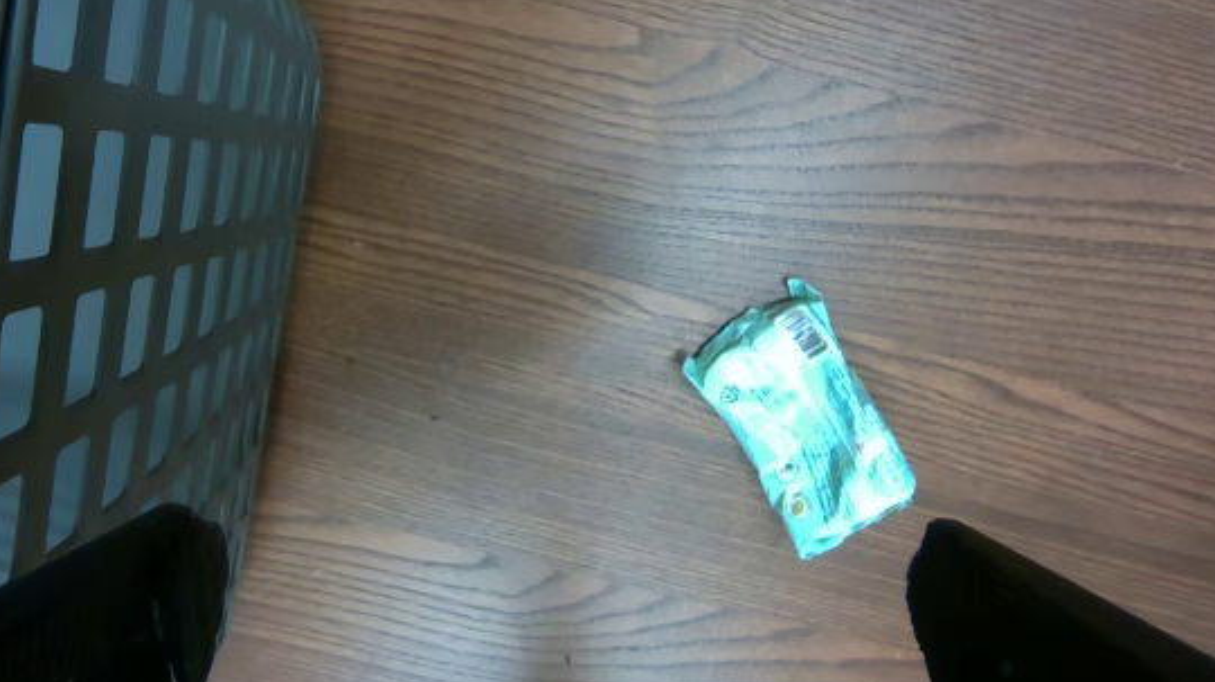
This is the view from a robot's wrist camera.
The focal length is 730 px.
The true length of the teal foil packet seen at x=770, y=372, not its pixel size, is 117 mm.
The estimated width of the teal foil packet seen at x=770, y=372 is 65 mm.
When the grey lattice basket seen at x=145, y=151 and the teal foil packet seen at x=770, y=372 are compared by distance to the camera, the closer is the grey lattice basket.
